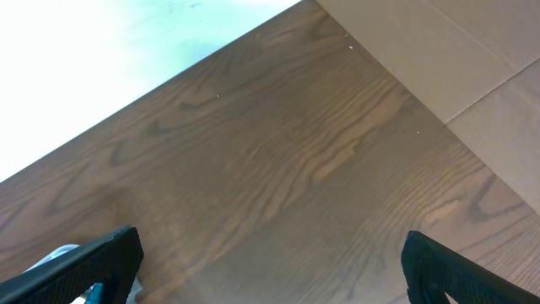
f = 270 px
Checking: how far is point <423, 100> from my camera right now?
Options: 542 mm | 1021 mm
542 mm
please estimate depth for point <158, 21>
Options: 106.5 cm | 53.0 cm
53.0 cm
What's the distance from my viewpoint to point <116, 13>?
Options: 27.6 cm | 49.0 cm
49.0 cm
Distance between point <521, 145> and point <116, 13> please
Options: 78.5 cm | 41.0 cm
78.5 cm
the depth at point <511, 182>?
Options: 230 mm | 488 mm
488 mm
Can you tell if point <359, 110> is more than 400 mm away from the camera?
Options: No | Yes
Yes
